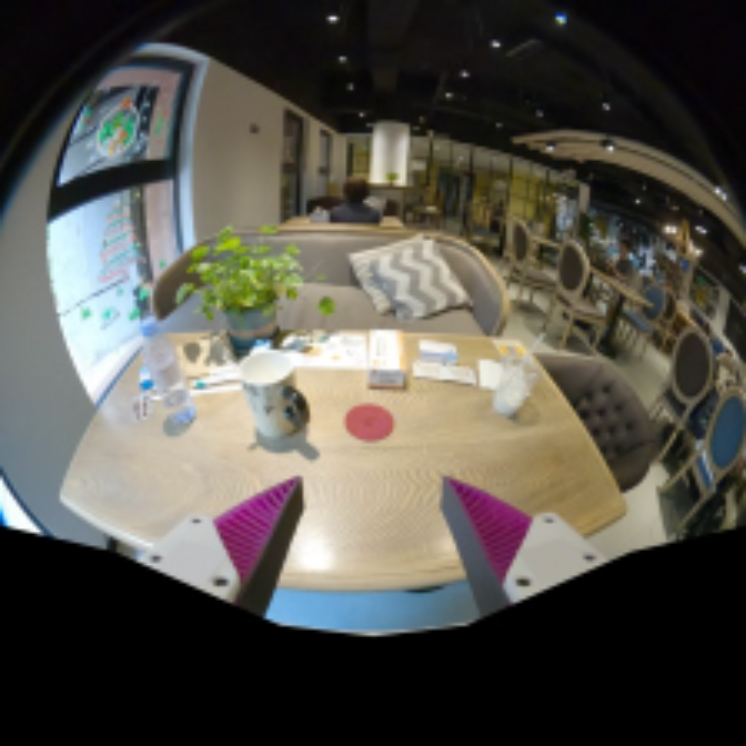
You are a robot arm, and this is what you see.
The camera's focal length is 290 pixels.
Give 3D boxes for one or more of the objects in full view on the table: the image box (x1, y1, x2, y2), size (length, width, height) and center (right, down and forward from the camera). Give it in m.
- white ceramic mug: [240, 350, 310, 440], [0.136, 0.081, 0.127], [-0.160, 0.050, 0.453] m

